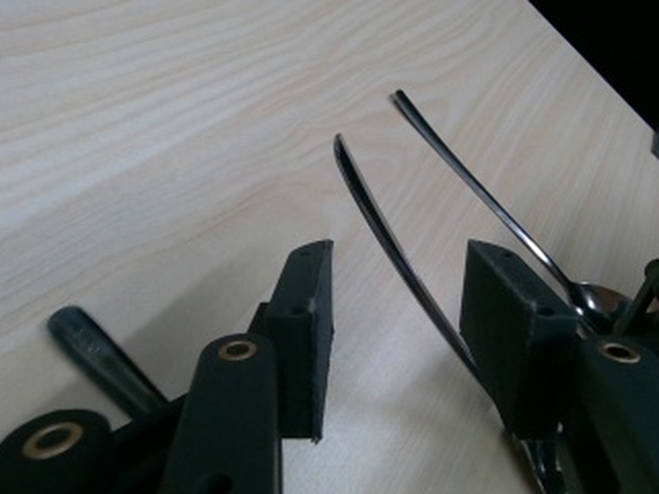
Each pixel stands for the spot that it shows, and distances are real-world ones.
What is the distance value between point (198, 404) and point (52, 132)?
0.414ft

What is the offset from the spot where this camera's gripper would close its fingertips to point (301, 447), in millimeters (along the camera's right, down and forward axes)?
(-26, 53, 22)

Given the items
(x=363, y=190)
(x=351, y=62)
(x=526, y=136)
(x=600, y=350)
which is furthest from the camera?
(x=526, y=136)

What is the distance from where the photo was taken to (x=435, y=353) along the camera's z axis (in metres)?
0.170

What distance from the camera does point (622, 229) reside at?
0.901 ft

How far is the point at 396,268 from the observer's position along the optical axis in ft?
0.594

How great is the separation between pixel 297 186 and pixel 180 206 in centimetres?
4.6

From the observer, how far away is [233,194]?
0.539 feet

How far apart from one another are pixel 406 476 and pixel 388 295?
0.063 m

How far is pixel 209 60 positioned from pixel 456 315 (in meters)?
0.147

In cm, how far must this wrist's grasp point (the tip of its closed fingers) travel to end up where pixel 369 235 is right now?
7.1

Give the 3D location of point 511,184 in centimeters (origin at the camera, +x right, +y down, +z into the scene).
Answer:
(10.2, -3.5, 24.3)

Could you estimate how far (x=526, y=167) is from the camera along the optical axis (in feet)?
0.844

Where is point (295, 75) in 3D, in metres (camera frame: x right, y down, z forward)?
(-0.015, -0.079, 0.207)

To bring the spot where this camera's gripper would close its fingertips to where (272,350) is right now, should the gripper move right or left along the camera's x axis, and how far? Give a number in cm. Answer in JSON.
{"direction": "left", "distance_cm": 2.6}

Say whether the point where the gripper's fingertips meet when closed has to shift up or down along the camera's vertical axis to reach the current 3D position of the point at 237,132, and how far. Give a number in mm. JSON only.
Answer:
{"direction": "up", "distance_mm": 52}

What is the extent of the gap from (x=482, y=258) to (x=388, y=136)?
0.133 m

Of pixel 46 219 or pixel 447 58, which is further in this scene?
pixel 447 58

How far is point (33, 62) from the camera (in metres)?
0.155

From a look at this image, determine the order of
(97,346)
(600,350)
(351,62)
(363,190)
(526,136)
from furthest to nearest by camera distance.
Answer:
(526,136) > (351,62) > (363,190) > (97,346) > (600,350)

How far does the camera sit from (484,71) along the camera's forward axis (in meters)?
0.288

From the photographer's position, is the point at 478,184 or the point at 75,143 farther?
the point at 478,184

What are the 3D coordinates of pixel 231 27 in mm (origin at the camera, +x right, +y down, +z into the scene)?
(-43, -98, 203)

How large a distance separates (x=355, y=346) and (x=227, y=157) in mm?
84

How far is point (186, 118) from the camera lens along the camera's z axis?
0.171 m

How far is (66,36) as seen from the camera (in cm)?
16.5

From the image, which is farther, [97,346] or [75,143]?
[75,143]
